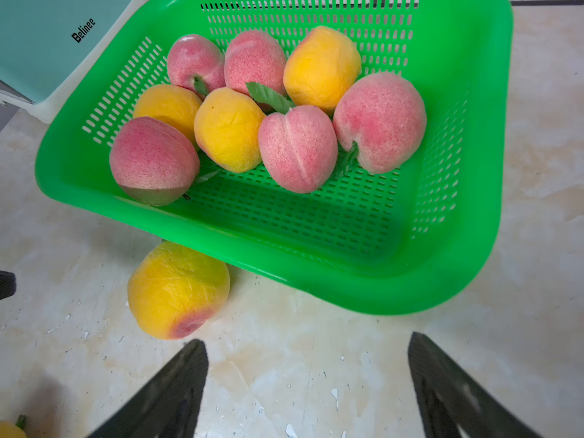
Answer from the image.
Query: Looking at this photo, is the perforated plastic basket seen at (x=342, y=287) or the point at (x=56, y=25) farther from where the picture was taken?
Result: The point at (x=56, y=25)
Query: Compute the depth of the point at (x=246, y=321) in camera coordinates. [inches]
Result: 9.4 inches
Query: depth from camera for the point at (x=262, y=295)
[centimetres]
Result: 24.2 centimetres
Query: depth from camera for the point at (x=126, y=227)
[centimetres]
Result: 31.7 centimetres
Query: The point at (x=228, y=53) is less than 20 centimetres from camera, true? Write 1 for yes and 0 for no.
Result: 0
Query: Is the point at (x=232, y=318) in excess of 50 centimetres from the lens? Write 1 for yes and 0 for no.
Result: 0
